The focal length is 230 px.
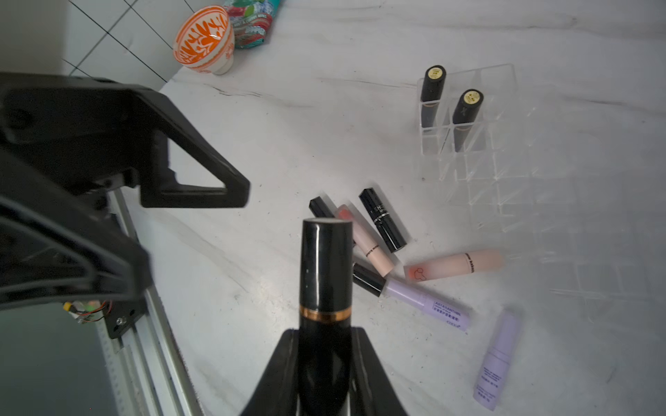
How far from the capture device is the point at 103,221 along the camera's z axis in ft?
0.251

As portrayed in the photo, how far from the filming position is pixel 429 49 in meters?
0.331

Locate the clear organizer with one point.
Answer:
[505,172]

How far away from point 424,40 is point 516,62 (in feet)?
0.394

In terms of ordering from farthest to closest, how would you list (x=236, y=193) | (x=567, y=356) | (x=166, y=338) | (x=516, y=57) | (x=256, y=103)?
(x=256, y=103), (x=166, y=338), (x=516, y=57), (x=567, y=356), (x=236, y=193)

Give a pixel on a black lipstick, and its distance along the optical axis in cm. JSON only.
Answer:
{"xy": [326, 274], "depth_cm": 8.0}

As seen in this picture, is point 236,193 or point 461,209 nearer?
point 236,193

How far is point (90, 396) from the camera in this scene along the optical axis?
34.5 cm

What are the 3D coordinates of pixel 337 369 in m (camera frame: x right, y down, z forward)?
(0.005, 0.052, 0.080)

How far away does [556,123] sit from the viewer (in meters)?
0.259

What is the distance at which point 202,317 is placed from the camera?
0.326 meters

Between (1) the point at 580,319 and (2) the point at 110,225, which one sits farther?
(1) the point at 580,319

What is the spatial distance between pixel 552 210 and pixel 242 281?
0.369m

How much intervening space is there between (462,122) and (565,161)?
13.1 cm

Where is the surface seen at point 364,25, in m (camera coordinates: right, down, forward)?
(0.066, -0.276, 0.377)

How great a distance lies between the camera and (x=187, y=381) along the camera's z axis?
31.3 cm

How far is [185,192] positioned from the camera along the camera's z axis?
0.415 ft

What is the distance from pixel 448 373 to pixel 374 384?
0.226m

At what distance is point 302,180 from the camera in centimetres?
33.5
